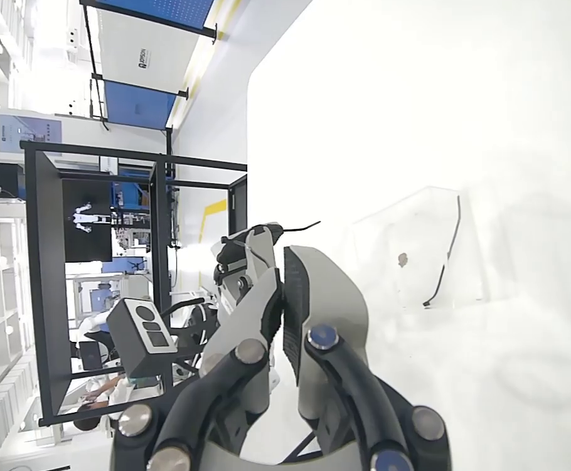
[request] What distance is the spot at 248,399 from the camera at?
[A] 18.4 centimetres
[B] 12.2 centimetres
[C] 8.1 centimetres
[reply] [C]
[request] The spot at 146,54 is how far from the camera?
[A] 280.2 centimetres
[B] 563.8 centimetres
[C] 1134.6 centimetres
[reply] [A]
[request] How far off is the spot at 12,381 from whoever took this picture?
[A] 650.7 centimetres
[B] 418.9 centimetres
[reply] [B]
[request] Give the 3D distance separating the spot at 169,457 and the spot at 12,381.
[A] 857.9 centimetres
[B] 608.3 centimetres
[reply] [B]
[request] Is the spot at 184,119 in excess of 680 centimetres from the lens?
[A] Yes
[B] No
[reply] [B]
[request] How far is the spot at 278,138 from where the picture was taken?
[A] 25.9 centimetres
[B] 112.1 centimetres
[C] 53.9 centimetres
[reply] [C]
